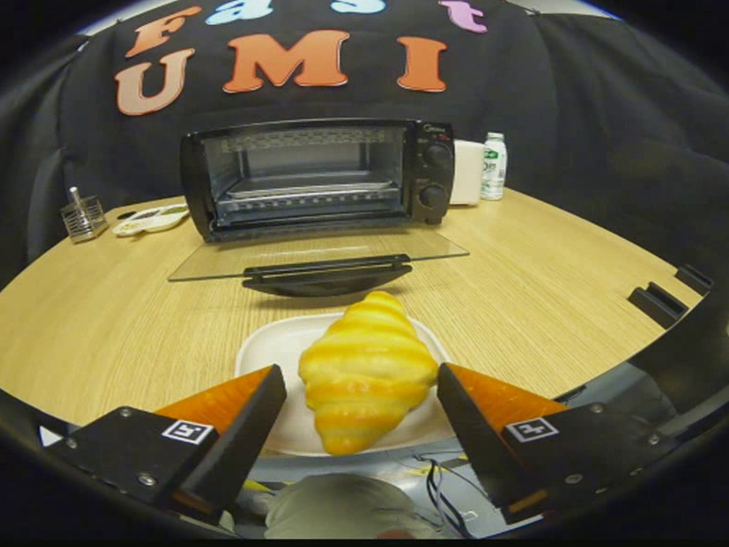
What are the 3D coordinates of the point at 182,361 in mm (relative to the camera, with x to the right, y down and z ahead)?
(-144, 81, 201)

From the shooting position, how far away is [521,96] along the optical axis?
2.516 feet

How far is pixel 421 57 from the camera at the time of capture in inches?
26.85

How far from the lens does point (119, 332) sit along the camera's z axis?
0.217 m

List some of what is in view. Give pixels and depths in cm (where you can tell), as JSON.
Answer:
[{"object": "croissant", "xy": [367, 371], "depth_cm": 12.9}, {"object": "table", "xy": [133, 311], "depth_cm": 25.1}, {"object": "oven", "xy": [319, 174]}, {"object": "white plate", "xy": [268, 351], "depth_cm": 21.1}, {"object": "door handle", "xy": [327, 274], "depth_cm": 26.1}]

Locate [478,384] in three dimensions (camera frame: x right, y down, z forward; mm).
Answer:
(51, 57, 120)

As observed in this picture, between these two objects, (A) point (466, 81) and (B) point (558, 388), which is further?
(A) point (466, 81)

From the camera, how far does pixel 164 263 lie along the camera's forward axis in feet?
1.143

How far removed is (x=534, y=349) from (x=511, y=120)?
97.0cm

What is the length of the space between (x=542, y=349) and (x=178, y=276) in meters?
0.397

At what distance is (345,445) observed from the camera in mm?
110

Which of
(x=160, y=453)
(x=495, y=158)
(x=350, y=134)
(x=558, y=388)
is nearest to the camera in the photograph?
(x=160, y=453)

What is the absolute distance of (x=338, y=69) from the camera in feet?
2.247

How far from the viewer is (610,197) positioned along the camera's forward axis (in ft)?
2.744

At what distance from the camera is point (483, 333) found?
0.812 feet

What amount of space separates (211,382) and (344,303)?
14.8 cm

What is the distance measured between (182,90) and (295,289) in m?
0.894

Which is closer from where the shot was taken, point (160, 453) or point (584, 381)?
point (160, 453)
